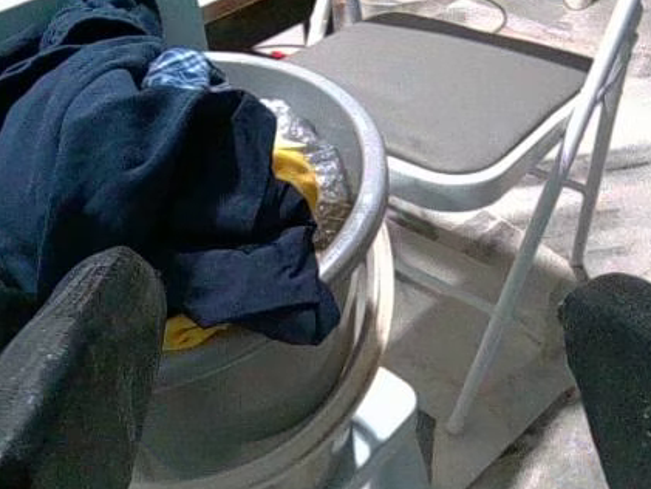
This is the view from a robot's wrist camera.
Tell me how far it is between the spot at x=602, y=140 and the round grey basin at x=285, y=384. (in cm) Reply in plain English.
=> The direct distance between the spot at x=602, y=140 and the round grey basin at x=285, y=384 works out to 68.1 cm.
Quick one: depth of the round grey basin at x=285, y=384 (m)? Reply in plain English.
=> Relative to the camera, the round grey basin at x=285, y=384 sits at a depth of 0.366 m.
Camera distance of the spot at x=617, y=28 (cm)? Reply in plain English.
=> The spot at x=617, y=28 has a depth from the camera of 70.5 cm.
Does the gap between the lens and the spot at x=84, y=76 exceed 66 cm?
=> No.
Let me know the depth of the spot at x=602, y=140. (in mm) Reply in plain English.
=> Relative to the camera, the spot at x=602, y=140 sits at a depth of 870 mm.
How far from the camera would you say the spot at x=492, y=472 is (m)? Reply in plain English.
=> The distance between the lens and the spot at x=492, y=472 is 0.839 m.
